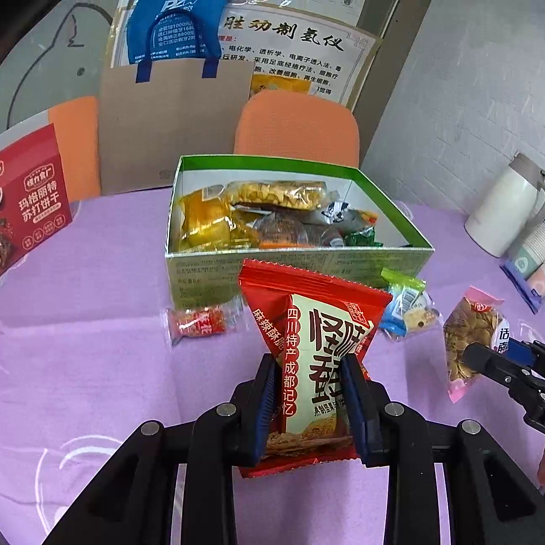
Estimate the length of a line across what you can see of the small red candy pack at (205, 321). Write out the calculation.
Physical size ≈ 2.4 cm
Endpoints: (203, 307), (208, 336)
Size in pixels = √((208 - 203)² + (336 - 307)²) = 29 px
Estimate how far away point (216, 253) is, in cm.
17.8
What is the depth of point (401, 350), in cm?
25.3
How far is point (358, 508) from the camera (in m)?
0.142
